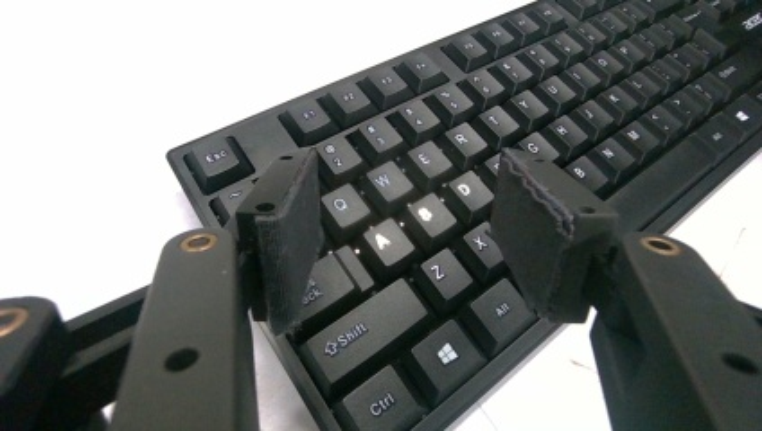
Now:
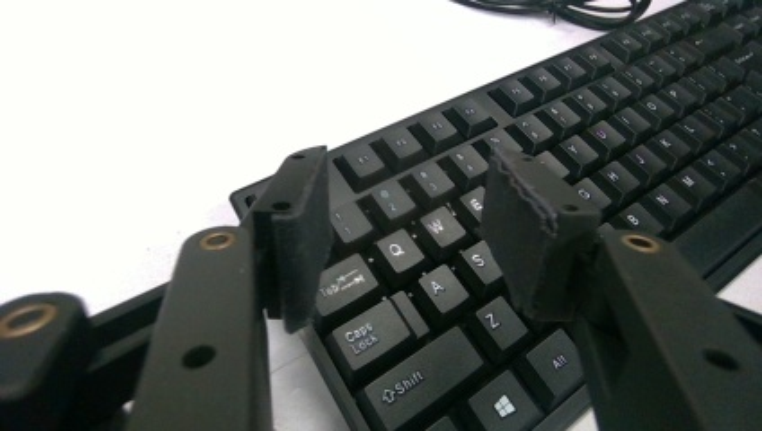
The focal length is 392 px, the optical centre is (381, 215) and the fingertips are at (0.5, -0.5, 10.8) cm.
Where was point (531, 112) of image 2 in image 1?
[484, 67]
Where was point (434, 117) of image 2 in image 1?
[383, 72]
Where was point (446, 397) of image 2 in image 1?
[389, 347]
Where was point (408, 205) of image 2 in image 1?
[355, 160]
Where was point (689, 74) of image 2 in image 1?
[639, 31]
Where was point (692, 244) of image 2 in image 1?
[633, 196]
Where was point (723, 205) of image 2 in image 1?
[665, 157]
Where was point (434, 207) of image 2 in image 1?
[380, 162]
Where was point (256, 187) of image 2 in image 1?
[195, 144]
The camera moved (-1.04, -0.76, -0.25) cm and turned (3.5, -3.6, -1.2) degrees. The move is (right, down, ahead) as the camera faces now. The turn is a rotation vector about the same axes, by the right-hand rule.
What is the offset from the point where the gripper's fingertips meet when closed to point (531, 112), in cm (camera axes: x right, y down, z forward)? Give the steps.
Match in image 1: (484, 67)
Lens distortion: small
Without the rotation = (484, 67) rotated by (-3.5, 3.6, 1.2) degrees = (511, 94)
Disparity in x = 511 - 531 = -20 px
Pixels from centre = 511 - 381 = 130 px
Depth = (focal length * move right - pixels from centre * move ahead) / disparity = (392 * (-1.04) - 130 * (-0.25)) / (-20) = (-407.68 - (-32.5)) / (-20) = -375.18 / (-20) = 18.8 cm
Right of the camera = (x - centre x) * depth / focal length = (531 - 381) * 18.8 / 392 = 7.2 cm
Down from the camera = (y - centre y) * depth / focal length = (112 - 215) * 18.8 / 392 = -4.9 cm
Offset = (right, down, depth) - fingertips = (7.2, -4.9, 18.8) - (0.5, -0.5, 10.8) = (6.7, -4.4, 8.0) cm
Between the fingers? no
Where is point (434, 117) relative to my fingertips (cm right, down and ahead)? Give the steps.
Match in image 1: (383, 72)
Lens distortion: small
Without the rotation = (383, 72) rotated by (-3.5, 3.6, 1.2) degrees = (410, 99)
Disparity in x = 410 - 434 = -24 px
Pixels from centre = 410 - 381 = 29 px
Depth = (focal length * move right - pixels from centre * move ahead) / disparity = (392 * (-1.04) - 29 * (-0.25)) / (-24) = (-407.68 - (-7.25)) / (-24) = -400.43 / (-24) = 16.7 cm
Right of the camera = (x - centre x) * depth / focal length = (434 - 381) * 16.7 / 392 = 2.3 cm
Down from the camera = (y - centre y) * depth / focal length = (117 - 215) * 16.7 / 392 = -4.2 cm
Offset = (right, down, depth) - fingertips = (2.3, -4.2, 16.7) - (0.5, -0.5, 10.8) = (1.8, -3.7, 5.9) cm
Between the fingers? no
